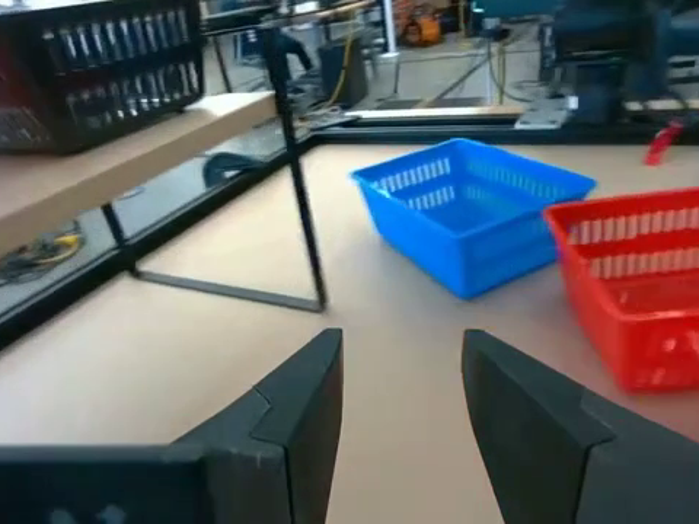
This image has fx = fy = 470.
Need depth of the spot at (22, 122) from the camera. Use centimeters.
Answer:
Roughly 20.6 cm from the viewpoint.
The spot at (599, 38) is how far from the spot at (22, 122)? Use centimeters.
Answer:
Approximately 48.2 cm.
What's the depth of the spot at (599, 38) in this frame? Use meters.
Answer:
Roughly 0.450 m from the viewpoint.
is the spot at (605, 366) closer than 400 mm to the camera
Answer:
Yep.
